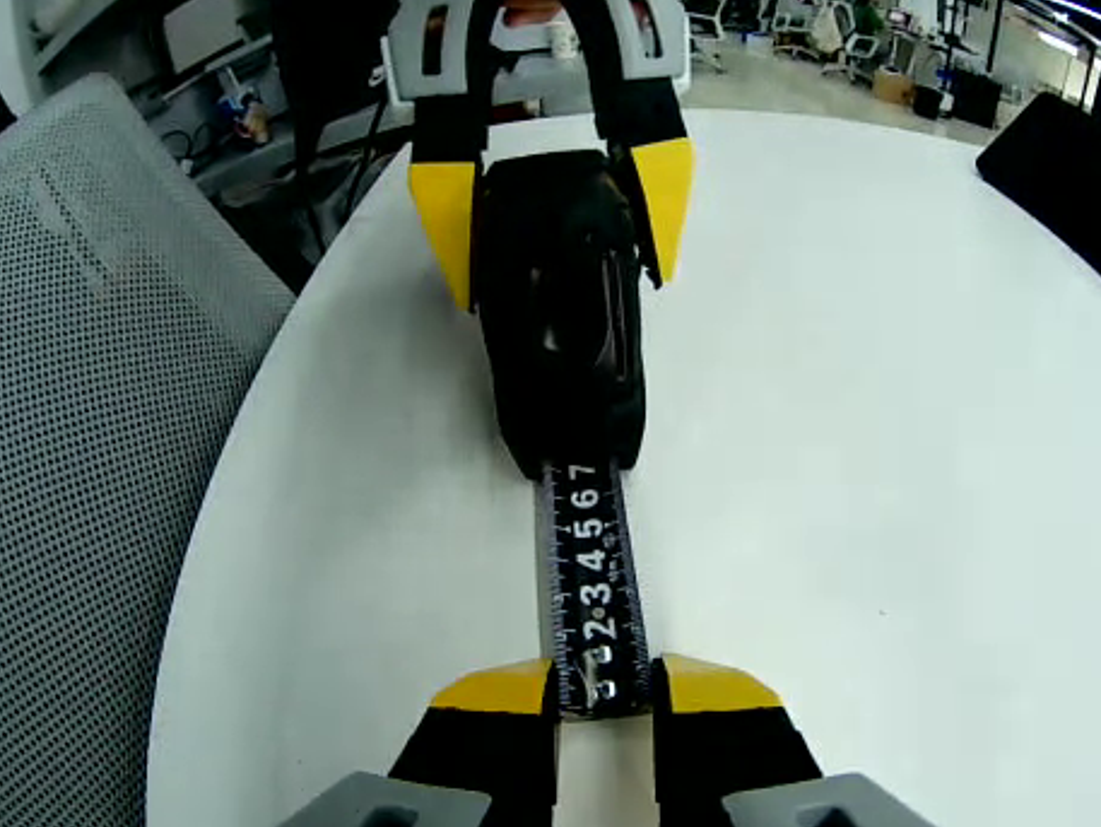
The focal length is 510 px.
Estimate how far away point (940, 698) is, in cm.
10.4
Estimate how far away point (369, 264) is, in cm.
26.9
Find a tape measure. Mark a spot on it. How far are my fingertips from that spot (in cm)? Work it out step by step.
Where the fingertips would meet: pixel (605, 656), depth ≈ 12.5 cm
Tape measure: pixel (589, 565), depth ≈ 13.5 cm
Forward = object depth - fingertip depth = 13.5 - 12.5 = 1.0 cm
Right of the fingertips ≈ -0.4 cm
Down from the fingertips ≈ -2.3 cm
Total distance = sqrt(forward^2 + right^2 + down^2) = sqrt(1.0^2 + (-0.4)^2 + (-2.3)^2) = 2.5 cm
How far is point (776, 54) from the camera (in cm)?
387.2
